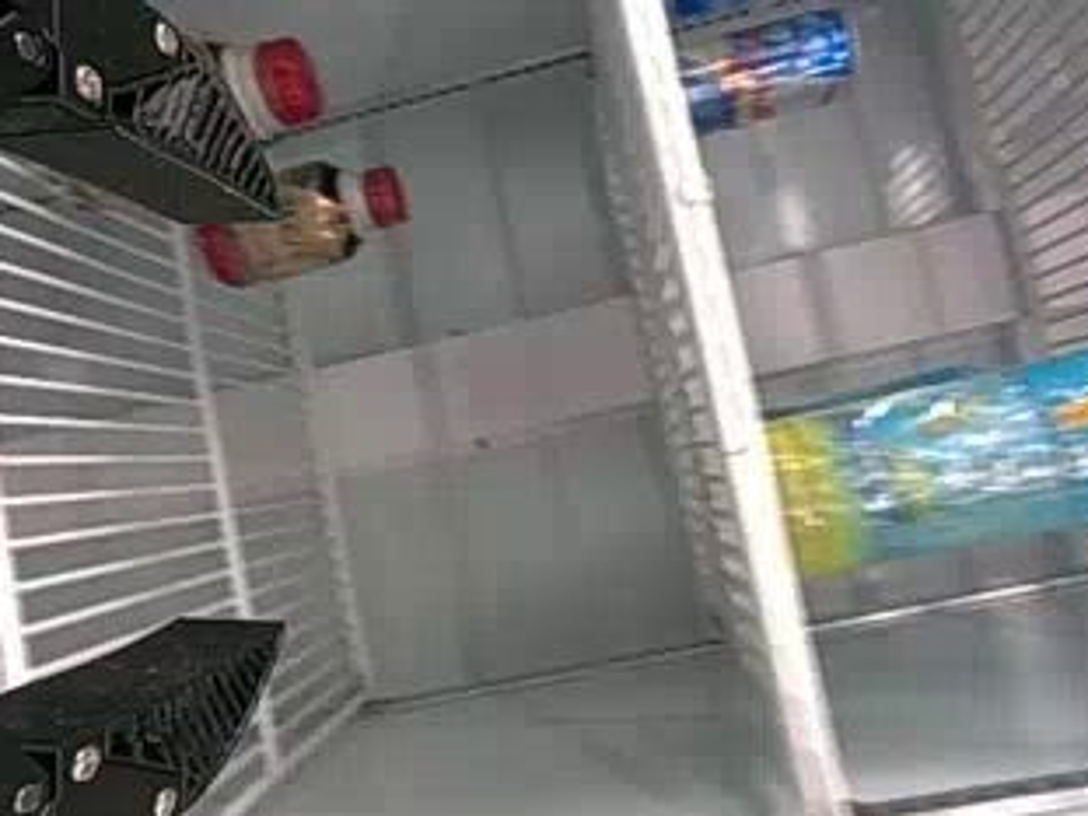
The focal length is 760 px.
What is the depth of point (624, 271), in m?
0.614
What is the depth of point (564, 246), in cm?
62.2
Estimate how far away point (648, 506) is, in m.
0.610
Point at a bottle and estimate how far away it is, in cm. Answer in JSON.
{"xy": [1051, 446], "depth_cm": 27.3}
